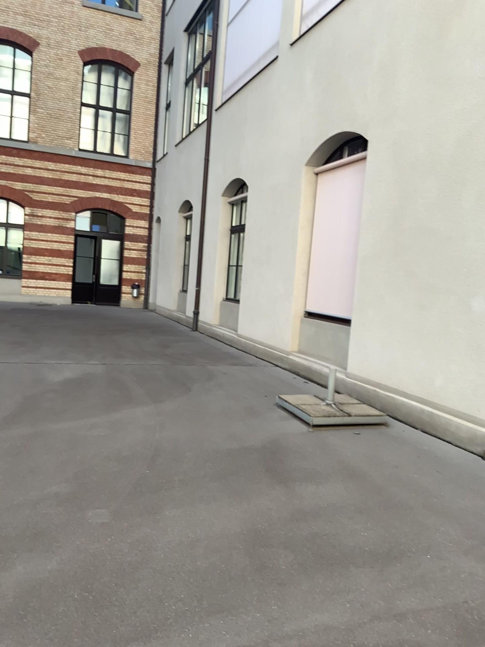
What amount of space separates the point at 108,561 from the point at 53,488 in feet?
3.34

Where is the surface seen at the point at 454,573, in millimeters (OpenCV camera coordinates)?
(1058, 1263, 2719)

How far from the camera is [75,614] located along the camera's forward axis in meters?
2.23

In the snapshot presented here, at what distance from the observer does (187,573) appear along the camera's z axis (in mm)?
2557

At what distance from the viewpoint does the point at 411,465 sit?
4320 mm

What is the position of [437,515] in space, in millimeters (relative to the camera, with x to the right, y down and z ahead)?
(1210, 1213, 3393)

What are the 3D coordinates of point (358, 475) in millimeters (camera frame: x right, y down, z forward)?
(854, 1138, 4023)

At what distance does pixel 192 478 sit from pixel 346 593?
1531 millimetres

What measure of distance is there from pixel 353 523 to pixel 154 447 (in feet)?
5.82

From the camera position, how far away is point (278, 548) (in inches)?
112

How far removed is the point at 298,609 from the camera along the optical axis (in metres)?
2.35

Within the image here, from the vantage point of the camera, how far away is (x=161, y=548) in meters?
2.77

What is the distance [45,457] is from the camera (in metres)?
3.97

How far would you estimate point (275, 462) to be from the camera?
416 centimetres

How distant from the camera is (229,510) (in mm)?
3275
